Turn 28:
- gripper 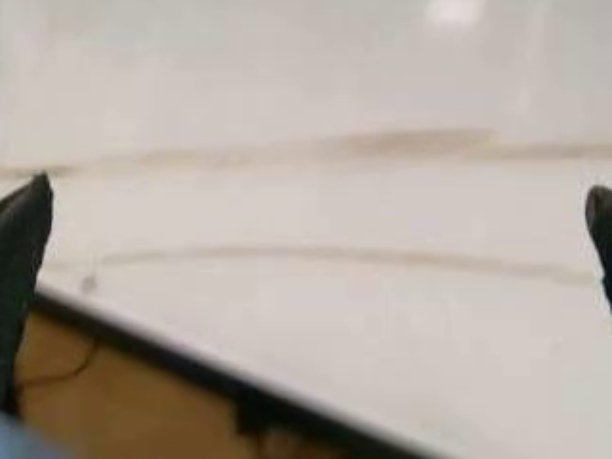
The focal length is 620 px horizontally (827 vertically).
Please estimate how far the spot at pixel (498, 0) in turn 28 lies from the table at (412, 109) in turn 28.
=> 14.1 cm
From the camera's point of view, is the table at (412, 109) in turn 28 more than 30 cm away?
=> yes
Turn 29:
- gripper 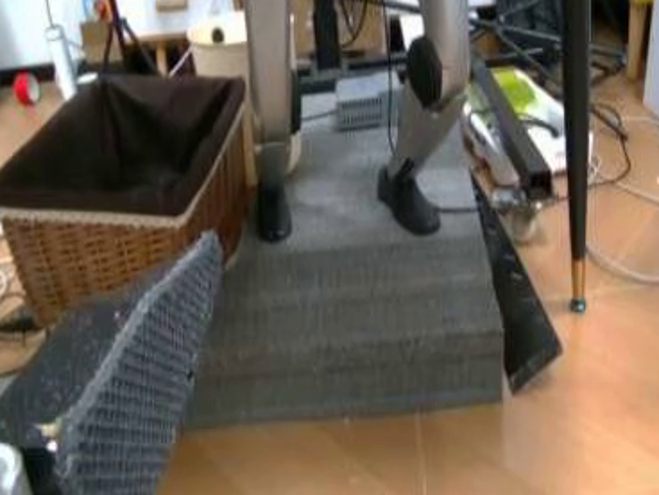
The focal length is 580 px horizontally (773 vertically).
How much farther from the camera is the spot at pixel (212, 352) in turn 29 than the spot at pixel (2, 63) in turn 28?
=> 50.3 cm
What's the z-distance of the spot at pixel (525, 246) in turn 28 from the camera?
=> 33.4 cm
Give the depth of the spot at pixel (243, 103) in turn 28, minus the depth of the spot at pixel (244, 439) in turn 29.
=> -58.6 cm
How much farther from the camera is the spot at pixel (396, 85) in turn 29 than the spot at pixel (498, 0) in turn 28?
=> 114.4 cm
